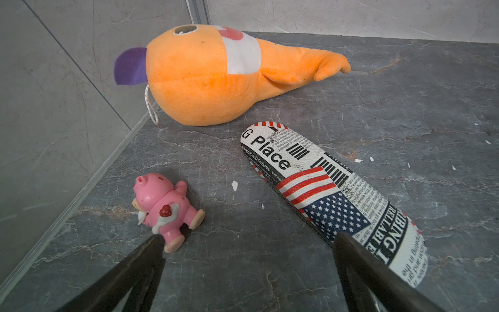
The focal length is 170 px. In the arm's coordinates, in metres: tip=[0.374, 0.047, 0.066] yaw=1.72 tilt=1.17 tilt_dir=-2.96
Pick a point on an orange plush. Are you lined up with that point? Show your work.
Orange plush: at (208, 69)
Where the gripper would land if it went straight down: (253, 264)
Gap right in the picture ≈ -0.032 m
Gap up in the picture ≈ 0.122 m
Picture right, in the arm's axes = (cos(yaw), sin(yaw)) = (cos(1.72), sin(1.72)) = (-0.149, 0.989)
Picture up, in the arm's axes = (-sin(yaw), cos(yaw)) = (-0.989, -0.149)
Move = gap right × picture right + gap up × picture up = -0.032 × (-0.149, 0.989) + 0.122 × (-0.989, -0.149) = (-0.116, -0.050) m
New position = tip + move = (0.374, 0.047) + (-0.116, -0.050) = (0.258, -0.003) m
Distance to move = √((-0.116)² + (-0.050)²) = 0.126 m
Lined up (within 0.02 m)? 0.126 ≥ 0.02, so no
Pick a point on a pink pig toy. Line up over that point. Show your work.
Pink pig toy: at (160, 202)
Where the gripper would land if it went straight down: (253, 264)
Gap right in the picture ≈ -0.072 m
Gap up in the picture ≈ 0.036 m
Picture right, in the arm's axes = (cos(yaw), sin(yaw)) = (cos(1.72), sin(1.72)) = (-0.149, 0.989)
Picture up, in the arm's axes = (-sin(yaw), cos(yaw)) = (-0.989, -0.149)
Move = gap right × picture right + gap up × picture up = -0.072 × (-0.149, 0.989) + 0.036 × (-0.989, -0.149) = (-0.025, -0.077) m
New position = tip + move = (0.374, 0.047) + (-0.025, -0.077) = (0.349, -0.030) m
Distance to move = √((-0.025)² + (-0.077)²) = 0.081 m
Lined up before moving (within 0.02 m)? 0.081 ≥ 0.02, so no
